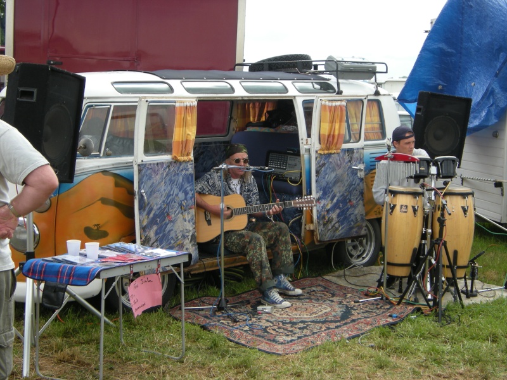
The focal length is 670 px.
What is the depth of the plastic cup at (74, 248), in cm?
427.7
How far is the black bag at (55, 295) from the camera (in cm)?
425.8
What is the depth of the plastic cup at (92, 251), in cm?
428.1
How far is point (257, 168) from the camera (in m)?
6.225
